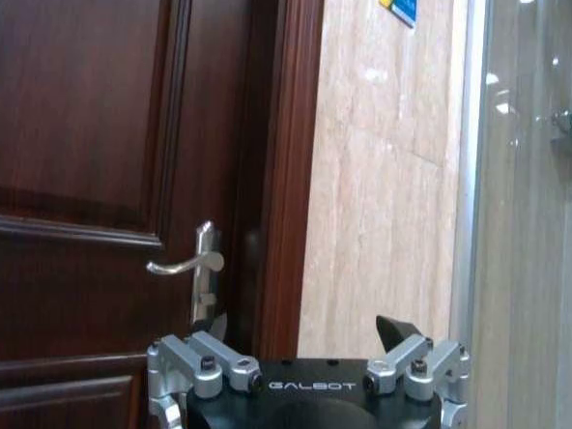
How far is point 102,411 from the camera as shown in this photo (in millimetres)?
473

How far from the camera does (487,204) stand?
783 mm

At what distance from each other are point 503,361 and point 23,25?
1.001 metres

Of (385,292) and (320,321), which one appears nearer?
(320,321)

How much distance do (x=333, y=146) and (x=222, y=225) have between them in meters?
0.230

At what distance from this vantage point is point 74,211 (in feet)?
1.482

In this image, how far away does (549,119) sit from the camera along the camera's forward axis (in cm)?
71.1

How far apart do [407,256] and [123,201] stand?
56.7 cm

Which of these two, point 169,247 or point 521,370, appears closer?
point 169,247

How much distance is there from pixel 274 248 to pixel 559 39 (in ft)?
2.486

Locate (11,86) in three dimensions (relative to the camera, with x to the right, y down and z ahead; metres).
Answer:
(-0.361, -0.126, 0.413)

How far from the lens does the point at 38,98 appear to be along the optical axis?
42.8 cm

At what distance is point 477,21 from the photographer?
823 millimetres

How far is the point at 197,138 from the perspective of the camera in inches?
21.39

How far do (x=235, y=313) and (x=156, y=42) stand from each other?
360mm

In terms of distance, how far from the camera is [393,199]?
670mm

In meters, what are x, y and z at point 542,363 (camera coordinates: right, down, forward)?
(0.543, 0.238, 0.661)

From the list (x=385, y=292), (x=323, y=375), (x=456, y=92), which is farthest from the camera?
(x=456, y=92)

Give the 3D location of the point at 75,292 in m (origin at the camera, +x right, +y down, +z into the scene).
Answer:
(-0.305, 0.085, 0.453)

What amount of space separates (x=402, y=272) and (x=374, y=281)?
8.9 cm

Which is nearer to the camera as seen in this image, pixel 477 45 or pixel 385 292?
pixel 385 292

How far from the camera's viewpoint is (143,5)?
1.623ft

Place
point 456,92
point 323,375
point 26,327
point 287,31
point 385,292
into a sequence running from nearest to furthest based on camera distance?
point 323,375 < point 26,327 < point 287,31 < point 385,292 < point 456,92
